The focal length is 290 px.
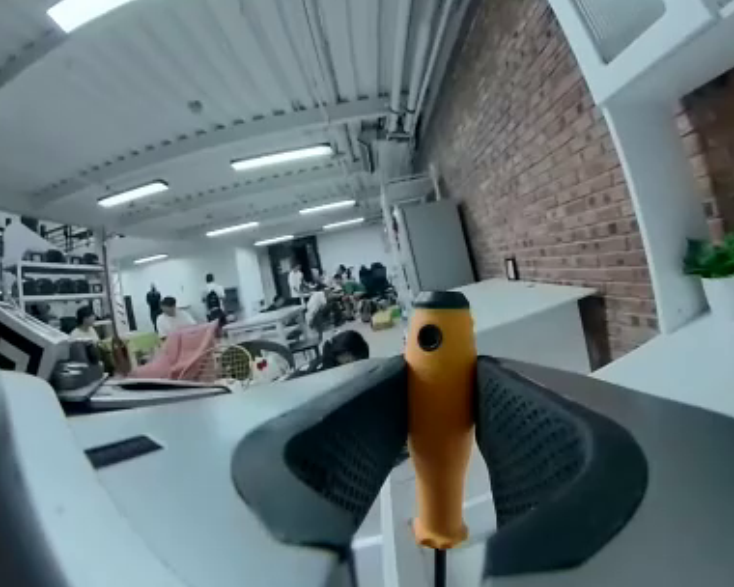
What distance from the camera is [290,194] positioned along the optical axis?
4489mm

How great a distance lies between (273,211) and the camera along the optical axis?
4555mm

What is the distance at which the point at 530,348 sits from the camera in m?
0.980

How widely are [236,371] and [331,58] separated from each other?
254.4 cm

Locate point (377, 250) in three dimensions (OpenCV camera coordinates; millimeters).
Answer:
(155, -675, 4601)

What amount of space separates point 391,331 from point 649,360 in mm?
4126

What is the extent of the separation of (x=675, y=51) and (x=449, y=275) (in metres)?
2.269

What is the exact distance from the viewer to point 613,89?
1.047ft

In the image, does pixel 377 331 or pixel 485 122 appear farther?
pixel 377 331

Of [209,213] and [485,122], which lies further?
[209,213]

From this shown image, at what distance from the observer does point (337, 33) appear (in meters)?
1.726

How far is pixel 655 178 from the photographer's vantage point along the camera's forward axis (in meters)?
0.372

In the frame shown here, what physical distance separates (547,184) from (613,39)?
2.885 ft

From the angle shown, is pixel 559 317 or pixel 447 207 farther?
pixel 447 207

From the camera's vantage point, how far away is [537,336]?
97.3 cm

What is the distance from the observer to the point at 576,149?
0.803 meters

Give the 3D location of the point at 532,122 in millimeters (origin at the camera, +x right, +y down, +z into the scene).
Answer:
(728, -758, 1009)

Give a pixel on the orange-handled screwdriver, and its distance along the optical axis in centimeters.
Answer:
(439,435), 11.0 centimeters
